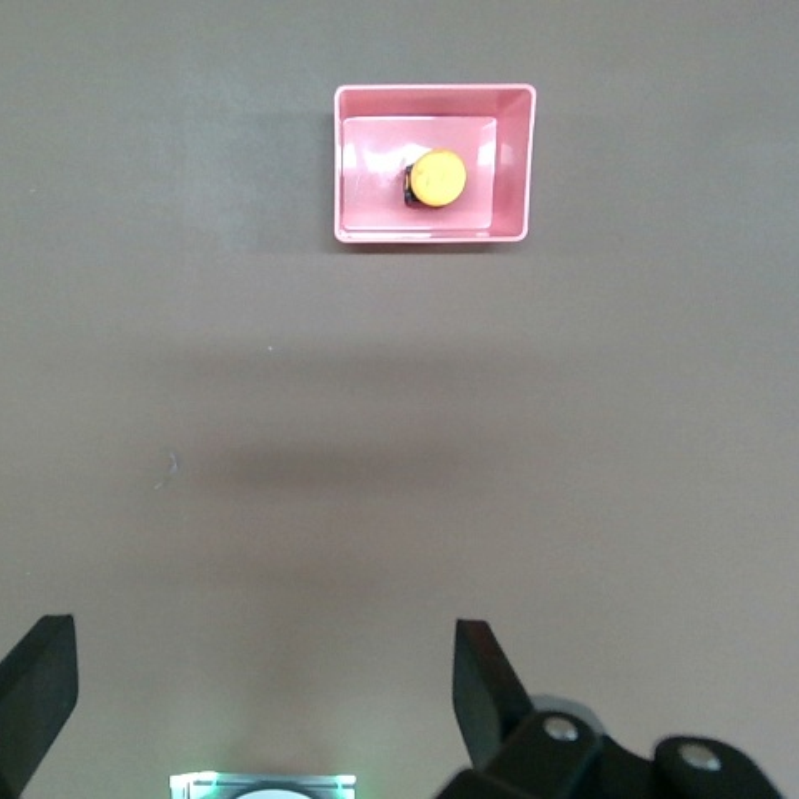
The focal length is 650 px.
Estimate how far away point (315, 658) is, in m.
0.647
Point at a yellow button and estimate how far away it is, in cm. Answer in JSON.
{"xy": [436, 175], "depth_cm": 45.6}
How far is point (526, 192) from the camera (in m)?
0.478
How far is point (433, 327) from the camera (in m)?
0.568
